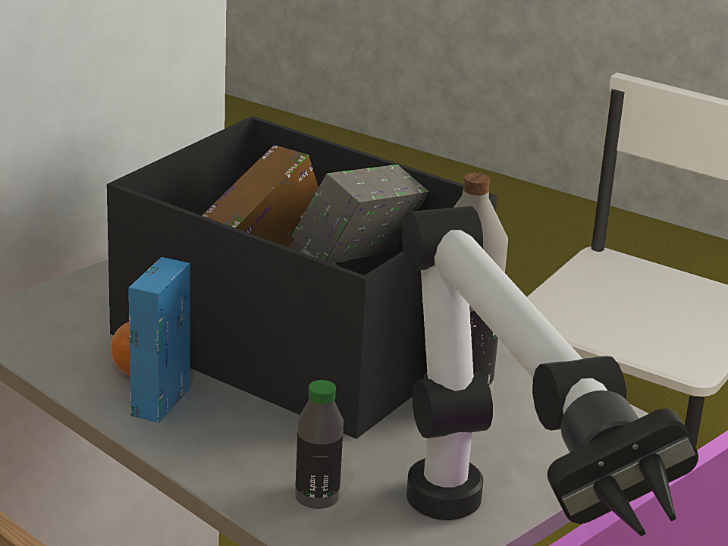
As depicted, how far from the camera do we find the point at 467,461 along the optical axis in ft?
6.172

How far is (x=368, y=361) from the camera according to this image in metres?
1.986

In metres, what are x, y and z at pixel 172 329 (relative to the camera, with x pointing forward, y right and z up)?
(2.009, -0.231, -0.068)

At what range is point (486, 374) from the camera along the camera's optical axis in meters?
2.057

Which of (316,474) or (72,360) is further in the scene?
(72,360)

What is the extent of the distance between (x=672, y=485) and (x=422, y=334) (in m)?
0.447

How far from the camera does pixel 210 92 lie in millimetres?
2517

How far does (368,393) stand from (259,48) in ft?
11.118

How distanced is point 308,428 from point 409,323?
0.838ft

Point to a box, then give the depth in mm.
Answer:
(269, 196), 2143 mm

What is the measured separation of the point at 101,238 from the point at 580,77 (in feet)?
8.217

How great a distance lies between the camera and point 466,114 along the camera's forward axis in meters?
4.955

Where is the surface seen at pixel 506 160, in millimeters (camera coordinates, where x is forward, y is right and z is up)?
(4942, 423, 335)

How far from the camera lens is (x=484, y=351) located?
203.6 cm

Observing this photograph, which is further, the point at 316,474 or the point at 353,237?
the point at 353,237

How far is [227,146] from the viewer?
2295mm

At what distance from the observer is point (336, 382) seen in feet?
6.585

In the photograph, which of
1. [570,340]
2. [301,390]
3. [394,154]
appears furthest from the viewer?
[394,154]
